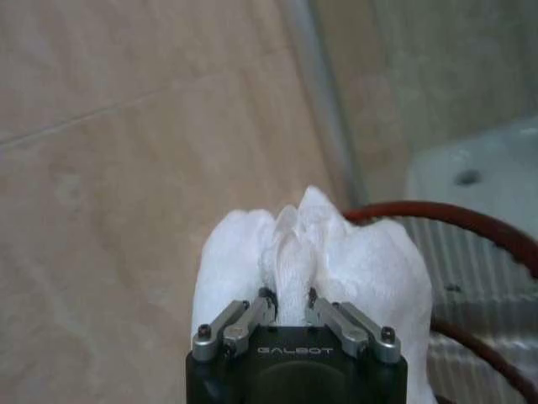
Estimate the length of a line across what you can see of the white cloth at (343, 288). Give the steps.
True size ≈ 19.7 cm
Opposite edges: (205, 245), (430, 316)
Apparent size = √((430 - 205)² + (316 - 245)²) = 236 px
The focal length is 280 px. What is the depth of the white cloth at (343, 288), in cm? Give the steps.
Distance from the camera = focal length · true size / apparent size = 280 · 19.7 / 236 = 23.4 cm
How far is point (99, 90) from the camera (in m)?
0.197
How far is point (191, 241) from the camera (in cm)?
24.1
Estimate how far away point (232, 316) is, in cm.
15.5
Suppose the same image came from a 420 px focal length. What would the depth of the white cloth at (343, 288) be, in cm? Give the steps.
Distance from the camera = focal length · true size / apparent size = 420 · 19.7 / 236 = 35.1 cm
